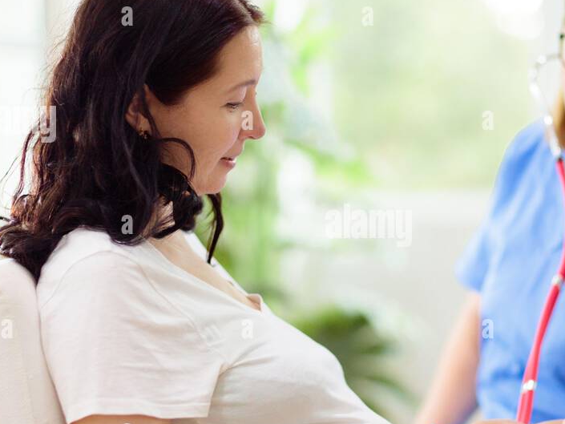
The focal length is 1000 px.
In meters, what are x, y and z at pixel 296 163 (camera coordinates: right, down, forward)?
(0.05, -0.16, 3.20)

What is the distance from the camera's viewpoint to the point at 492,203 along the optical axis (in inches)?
67.5

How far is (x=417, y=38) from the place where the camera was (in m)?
3.21

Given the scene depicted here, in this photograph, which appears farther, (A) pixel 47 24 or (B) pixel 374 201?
(B) pixel 374 201

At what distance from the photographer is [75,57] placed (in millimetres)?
1065

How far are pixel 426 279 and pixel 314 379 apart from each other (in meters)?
2.03

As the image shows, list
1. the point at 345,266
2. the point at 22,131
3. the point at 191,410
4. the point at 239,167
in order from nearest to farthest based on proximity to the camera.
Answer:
the point at 191,410 → the point at 22,131 → the point at 239,167 → the point at 345,266

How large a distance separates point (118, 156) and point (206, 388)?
251 millimetres

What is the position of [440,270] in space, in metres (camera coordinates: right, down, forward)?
(0.48, 0.18, 3.03)

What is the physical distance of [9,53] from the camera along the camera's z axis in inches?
85.7

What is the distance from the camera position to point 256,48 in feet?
3.60

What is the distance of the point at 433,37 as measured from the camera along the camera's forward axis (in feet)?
10.5

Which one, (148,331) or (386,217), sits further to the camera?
(386,217)

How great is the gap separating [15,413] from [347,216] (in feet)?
6.42

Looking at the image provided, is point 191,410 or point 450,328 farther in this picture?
point 450,328

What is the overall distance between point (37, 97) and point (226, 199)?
4.65ft

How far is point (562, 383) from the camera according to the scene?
1.43 metres

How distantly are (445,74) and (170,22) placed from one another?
2258 millimetres

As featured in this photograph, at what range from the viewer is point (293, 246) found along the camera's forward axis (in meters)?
2.69

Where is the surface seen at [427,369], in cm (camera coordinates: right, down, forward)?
(44, 48, 300)

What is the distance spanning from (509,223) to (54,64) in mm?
837

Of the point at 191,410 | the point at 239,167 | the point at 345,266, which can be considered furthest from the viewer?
the point at 345,266

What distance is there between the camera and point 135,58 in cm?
103
